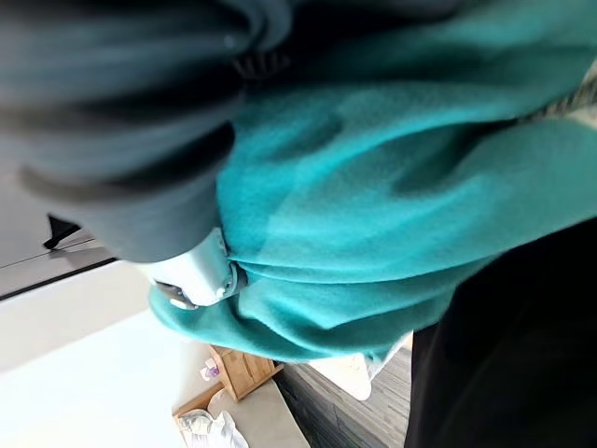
point column 29, row 114 depth estimate: 0.044 m
viewer distance to point column 586, row 76: 0.083 m
closer to camera (point column 24, row 75 vs point column 357, row 105): Point column 24, row 75
